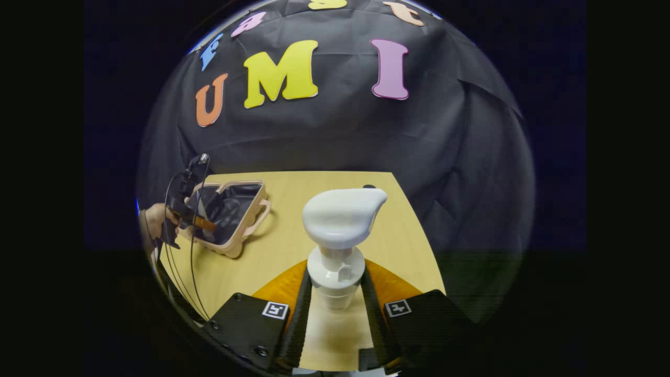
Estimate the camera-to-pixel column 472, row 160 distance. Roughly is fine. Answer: About 0.68 m.
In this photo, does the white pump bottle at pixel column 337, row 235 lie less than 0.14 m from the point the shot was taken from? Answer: Yes.
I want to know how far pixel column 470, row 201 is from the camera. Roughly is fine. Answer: About 0.78 m.
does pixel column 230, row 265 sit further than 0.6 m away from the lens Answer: No.
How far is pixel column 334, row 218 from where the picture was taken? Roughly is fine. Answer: About 0.09 m.
